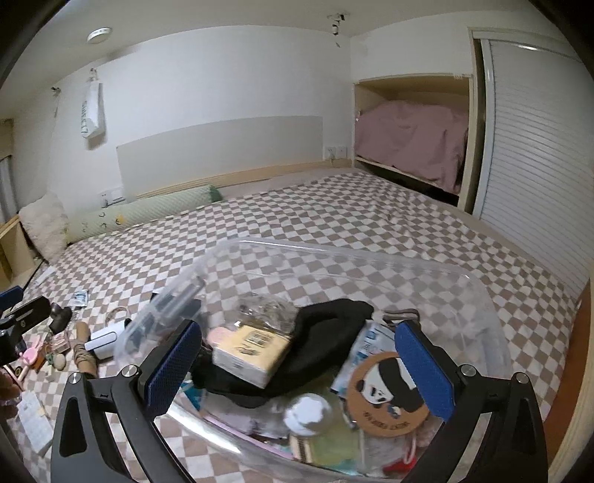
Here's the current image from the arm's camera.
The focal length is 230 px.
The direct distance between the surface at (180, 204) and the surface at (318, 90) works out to 97.6 cm.
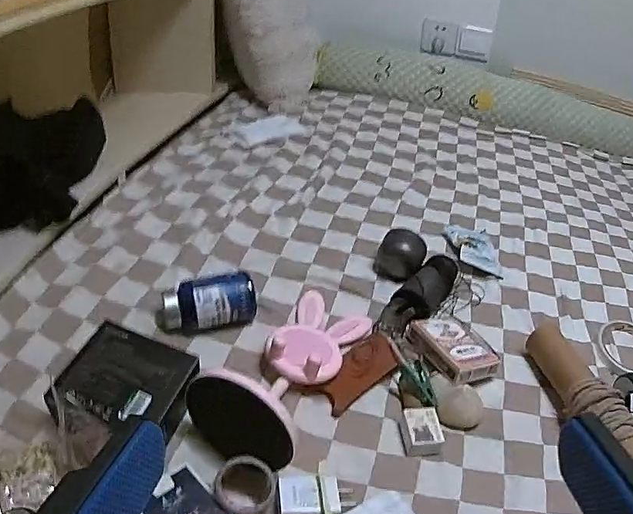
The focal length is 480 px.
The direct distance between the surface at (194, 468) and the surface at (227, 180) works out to 44.4 cm.
